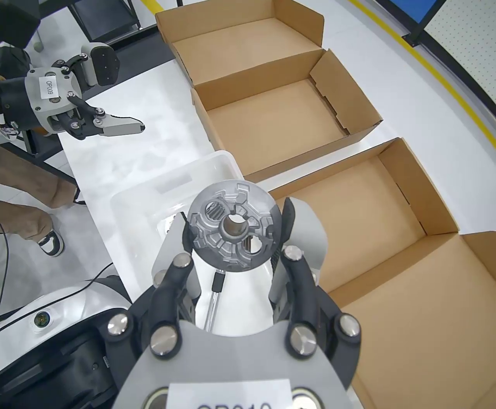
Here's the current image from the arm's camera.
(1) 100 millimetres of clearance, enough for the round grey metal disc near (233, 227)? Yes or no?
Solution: Yes
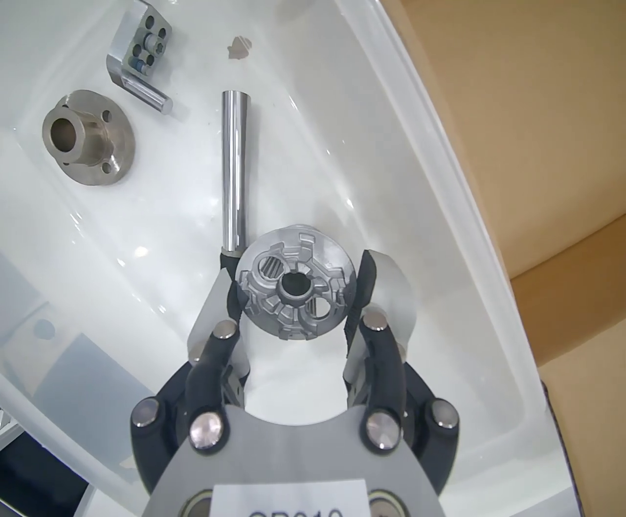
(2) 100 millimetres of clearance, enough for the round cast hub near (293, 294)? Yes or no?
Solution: Yes
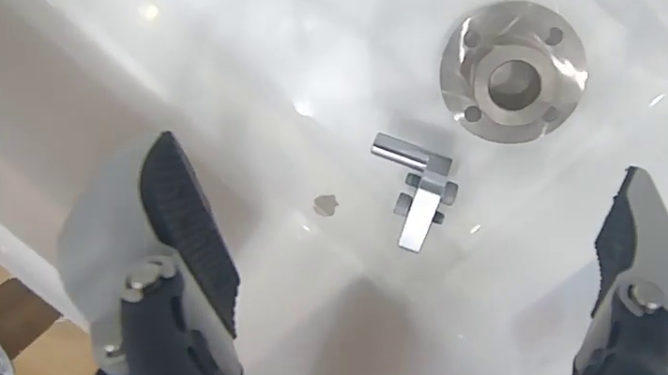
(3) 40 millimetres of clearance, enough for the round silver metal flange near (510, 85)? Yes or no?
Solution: No
